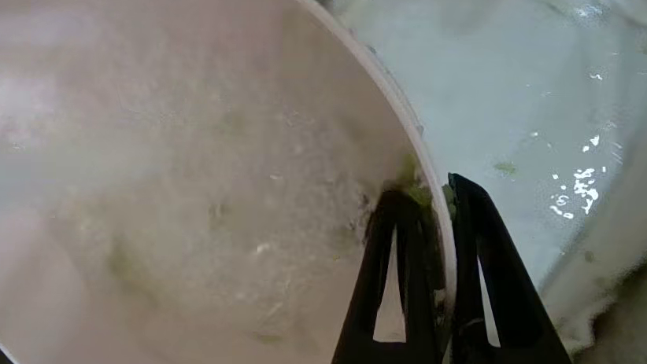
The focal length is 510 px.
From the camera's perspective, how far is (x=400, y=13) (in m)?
0.36

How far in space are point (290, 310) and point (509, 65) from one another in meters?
0.24

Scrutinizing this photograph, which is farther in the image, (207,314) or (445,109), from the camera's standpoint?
(445,109)

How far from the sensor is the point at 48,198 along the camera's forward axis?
7.58 inches

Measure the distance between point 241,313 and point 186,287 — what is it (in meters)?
0.02

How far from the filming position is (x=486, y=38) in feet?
1.12

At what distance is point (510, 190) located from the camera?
35.6cm

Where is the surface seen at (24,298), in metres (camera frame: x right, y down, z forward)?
(-0.103, 0.041, 0.188)

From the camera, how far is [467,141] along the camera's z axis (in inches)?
14.19

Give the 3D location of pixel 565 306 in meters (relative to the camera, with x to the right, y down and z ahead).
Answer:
(0.180, 0.092, 0.355)

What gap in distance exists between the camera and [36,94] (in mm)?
178

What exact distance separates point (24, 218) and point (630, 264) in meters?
0.36

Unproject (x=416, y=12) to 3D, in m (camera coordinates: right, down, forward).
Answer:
(0.065, -0.118, 0.353)

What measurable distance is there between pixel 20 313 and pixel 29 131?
0.06 m

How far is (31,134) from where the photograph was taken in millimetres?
184

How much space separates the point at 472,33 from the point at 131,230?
0.840ft

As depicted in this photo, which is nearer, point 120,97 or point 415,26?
point 120,97

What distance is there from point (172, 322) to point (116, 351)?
22mm

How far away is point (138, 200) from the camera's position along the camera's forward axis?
19.8cm

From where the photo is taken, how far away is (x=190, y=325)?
0.663 ft
